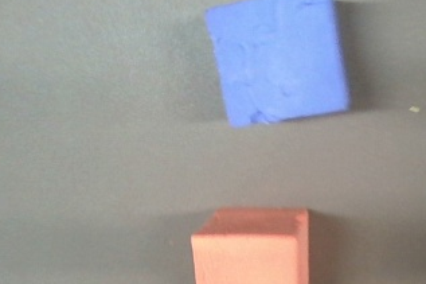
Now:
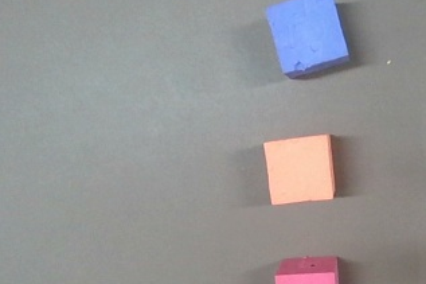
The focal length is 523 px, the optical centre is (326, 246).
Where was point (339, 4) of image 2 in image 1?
[342, 6]
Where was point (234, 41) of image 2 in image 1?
[165, 44]
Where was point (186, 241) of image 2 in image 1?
out of view
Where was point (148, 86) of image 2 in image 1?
[26, 102]
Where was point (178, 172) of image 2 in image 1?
[73, 236]
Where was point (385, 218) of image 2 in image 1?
out of view
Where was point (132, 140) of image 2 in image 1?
[3, 181]
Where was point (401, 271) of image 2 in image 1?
out of view
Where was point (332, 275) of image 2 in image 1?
out of view
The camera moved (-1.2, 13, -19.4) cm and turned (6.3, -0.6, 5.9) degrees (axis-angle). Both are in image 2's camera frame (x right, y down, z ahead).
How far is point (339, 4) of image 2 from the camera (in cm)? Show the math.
In image 1: (342, 6)
Lens distortion: small
With the camera's turn undone = (342, 6) rotated by (-6.3, 0.6, -5.9) degrees = (326, 72)
Shift in y = 72 - 4 = 68 px
Pixels from centre = 72 - 246 = -174 px
Depth = (focal length * move down - pixels from centre * move ahead) / shift = (523 * 13 - (-174) * (-19.4)) / 68 = (6799 - 3375.6) / 68 = 3423.4 / 68 = 50.3 cm
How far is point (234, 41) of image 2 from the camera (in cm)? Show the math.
In image 1: (165, 44)
Lens distortion: small
With the camera's turn undone = (165, 44) rotated by (-6.3, 0.6, -5.9) degrees = (160, 125)
Shift in y = 125 - 41 = 84 px
Pixels from centre = 125 - 246 = -121 px
Depth = (focal length * move down - pixels from centre * move ahead) / shift = (523 * 13 - (-121) * (-19.4)) / 84 = (6799 - 2347.4) / 84 = 4451.6 / 84 = 53.0 cm
